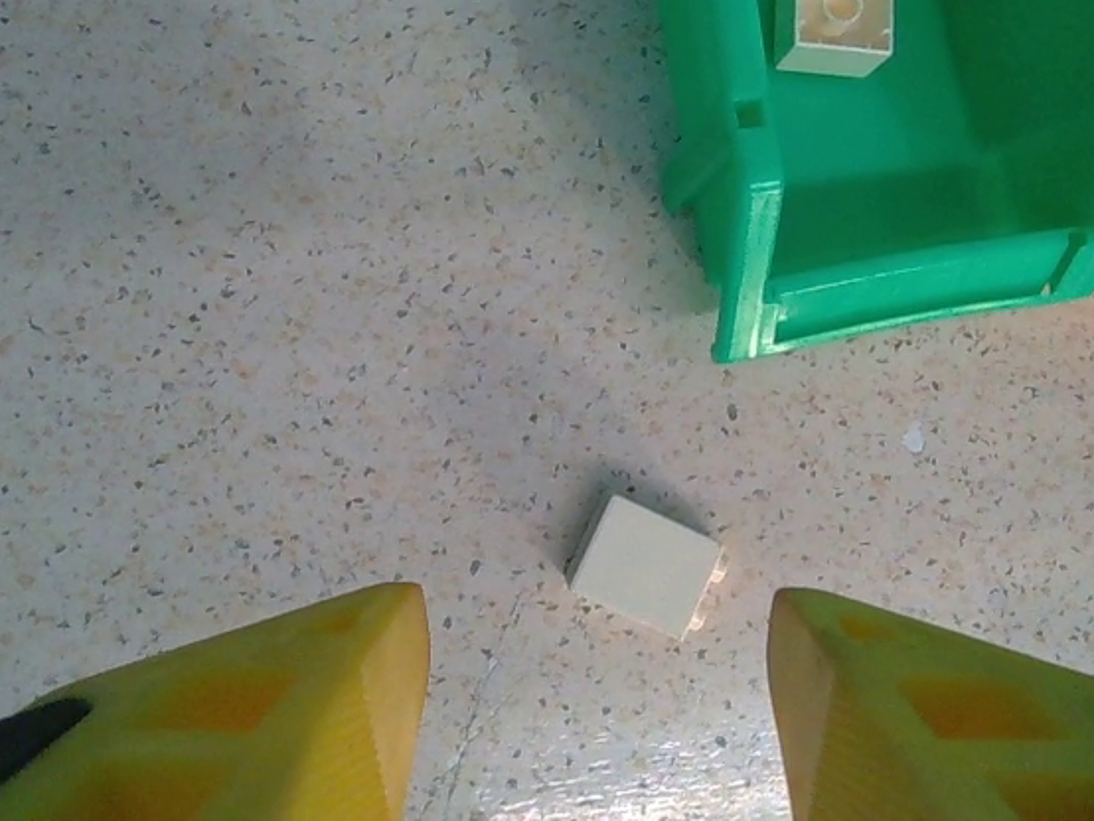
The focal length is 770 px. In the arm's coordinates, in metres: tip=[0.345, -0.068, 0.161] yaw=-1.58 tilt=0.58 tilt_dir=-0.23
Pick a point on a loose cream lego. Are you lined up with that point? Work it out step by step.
Loose cream lego: at (646, 565)
Going straight down, the gripper lands at: (530, 496)
Offset right in the picture: about 0.034 m
Offset up in the picture: about -0.019 m
Picture right, in the arm's axes = (cos(yaw), sin(yaw)) = (cos(-1.58), sin(-1.58)) = (-0.009, -1.000)
Picture up, in the arm's axes = (-sin(yaw), cos(yaw)) = (1.000, -0.009)
Move = offset right * picture right + offset up * picture up = 0.034 * (-0.009, -1.000) + (-0.019) * (1.000, -0.009) = (-0.019, -0.034) m
New position = tip + move = (0.345, -0.068) + (-0.019, -0.034) = (0.326, -0.102) m
Distance to move = sqrt((-0.019)^2 + (-0.034)^2) = 0.039 m
Lined up (within 0.02 m)? 0.039 >= 0.02, so no
